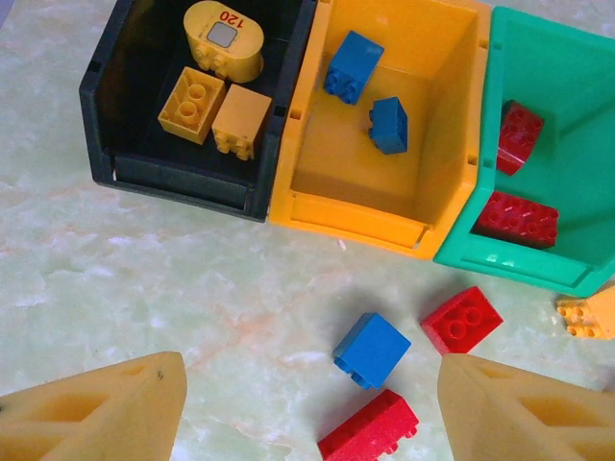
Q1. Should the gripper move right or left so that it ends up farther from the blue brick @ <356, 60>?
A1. Left

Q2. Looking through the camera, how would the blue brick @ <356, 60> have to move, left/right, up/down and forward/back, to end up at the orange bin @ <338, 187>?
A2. 1 cm to the left, 10 cm down and 1 cm forward

